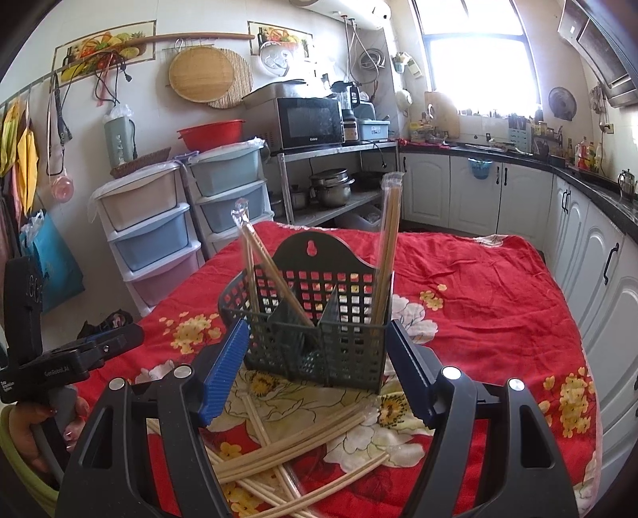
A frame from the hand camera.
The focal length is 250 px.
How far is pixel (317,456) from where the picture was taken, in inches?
Approximately 7.2 in.
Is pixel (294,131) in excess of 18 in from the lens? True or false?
true
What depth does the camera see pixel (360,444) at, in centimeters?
It's 18.8 cm away.
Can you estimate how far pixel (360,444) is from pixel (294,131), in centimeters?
They're about 115.5 cm apart.
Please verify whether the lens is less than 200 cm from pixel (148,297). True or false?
true
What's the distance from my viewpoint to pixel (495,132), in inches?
59.0 in.
